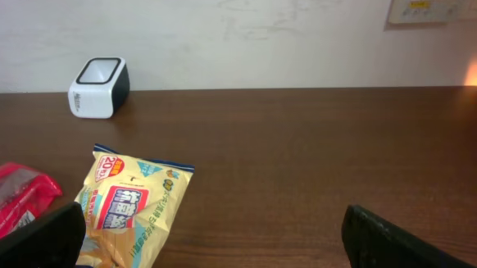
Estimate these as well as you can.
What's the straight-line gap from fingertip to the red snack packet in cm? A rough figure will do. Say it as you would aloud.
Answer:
Thirty-one centimetres.
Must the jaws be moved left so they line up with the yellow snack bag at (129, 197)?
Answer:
Yes.
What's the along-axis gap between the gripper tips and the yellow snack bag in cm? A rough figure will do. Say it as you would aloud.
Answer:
Fifteen centimetres.
